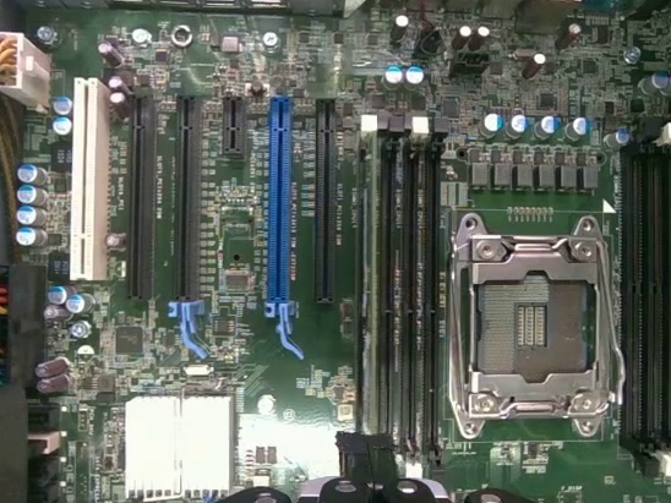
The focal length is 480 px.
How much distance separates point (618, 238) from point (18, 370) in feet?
0.886

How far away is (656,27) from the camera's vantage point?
0.761ft

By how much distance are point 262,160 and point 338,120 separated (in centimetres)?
3.9

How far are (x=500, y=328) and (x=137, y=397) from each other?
0.165 m

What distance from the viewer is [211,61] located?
22.3 centimetres

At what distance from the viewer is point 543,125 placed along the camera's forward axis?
0.219m

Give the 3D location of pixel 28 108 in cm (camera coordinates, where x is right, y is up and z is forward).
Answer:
(-13.7, 6.4, 21.7)

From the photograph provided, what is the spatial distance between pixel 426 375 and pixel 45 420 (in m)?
0.168

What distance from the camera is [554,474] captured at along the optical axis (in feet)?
0.714

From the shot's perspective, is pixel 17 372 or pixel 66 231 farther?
pixel 66 231

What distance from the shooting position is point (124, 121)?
21.9 centimetres

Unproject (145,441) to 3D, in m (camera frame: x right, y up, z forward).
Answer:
(-0.082, -0.081, 0.204)

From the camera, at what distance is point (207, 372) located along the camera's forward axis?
213 mm

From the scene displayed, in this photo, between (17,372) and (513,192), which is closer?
(17,372)

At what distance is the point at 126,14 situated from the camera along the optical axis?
0.223 metres

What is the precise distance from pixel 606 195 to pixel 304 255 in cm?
14.5

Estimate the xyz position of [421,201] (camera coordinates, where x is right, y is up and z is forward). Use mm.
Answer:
(39, 23, 221)

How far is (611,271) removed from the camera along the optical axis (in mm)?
224

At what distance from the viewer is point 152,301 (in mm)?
216

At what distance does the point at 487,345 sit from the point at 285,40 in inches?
6.60
